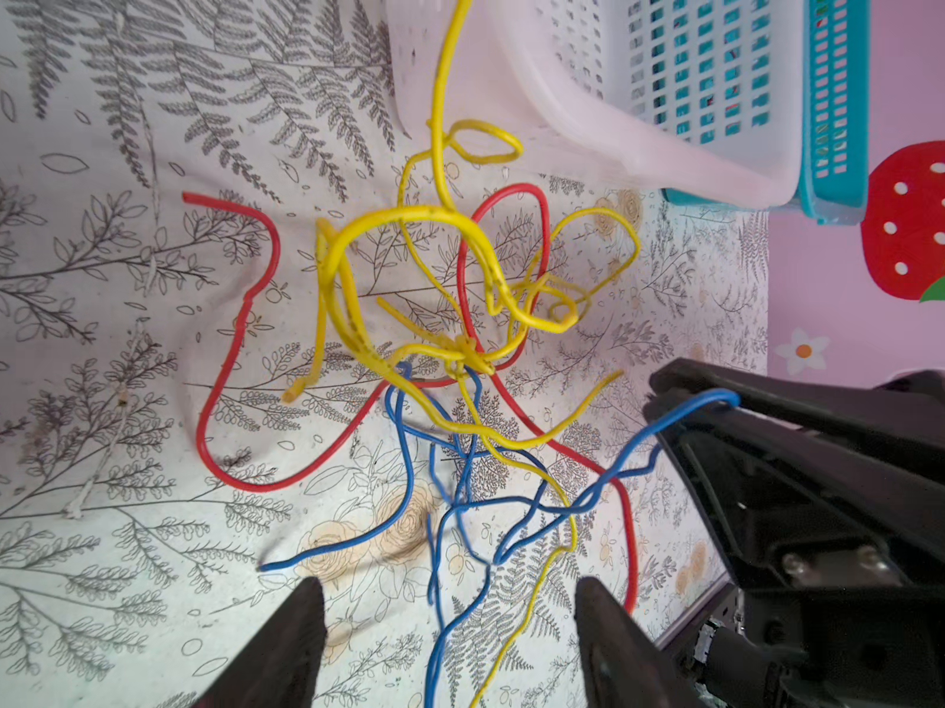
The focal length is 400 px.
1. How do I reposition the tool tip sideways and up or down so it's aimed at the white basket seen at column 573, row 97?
right by 3.4 centimetres and up by 10.2 centimetres
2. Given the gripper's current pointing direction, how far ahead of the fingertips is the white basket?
roughly 6.5 centimetres
